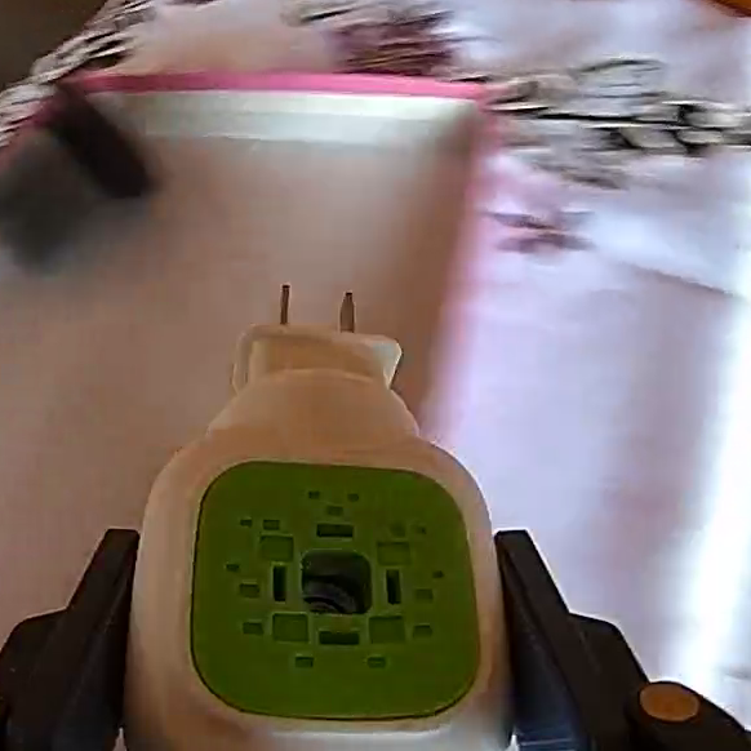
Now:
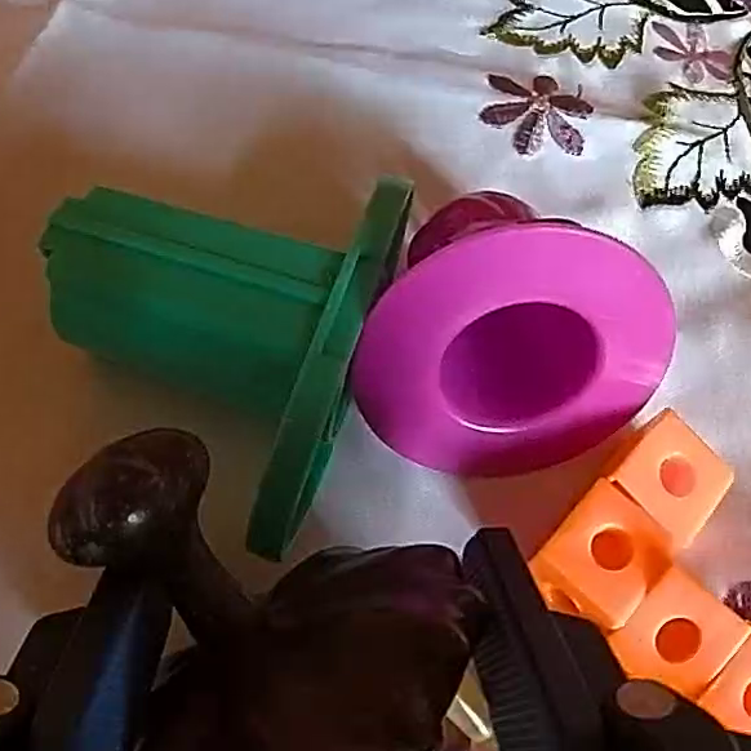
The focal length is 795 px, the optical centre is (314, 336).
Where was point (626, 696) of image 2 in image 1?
on the gripper
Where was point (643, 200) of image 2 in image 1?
out of view
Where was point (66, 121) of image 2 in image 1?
out of view
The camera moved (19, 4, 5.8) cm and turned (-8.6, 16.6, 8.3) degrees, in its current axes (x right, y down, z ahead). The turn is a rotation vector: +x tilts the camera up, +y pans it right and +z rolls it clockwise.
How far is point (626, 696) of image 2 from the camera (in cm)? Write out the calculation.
Match in image 1: it moves with the camera, so can't triangulate
Depth ≈ 7.6 cm
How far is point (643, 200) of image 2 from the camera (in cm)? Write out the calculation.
Match in image 1: out of view, so can't triangulate
Depth ≈ 17.8 cm
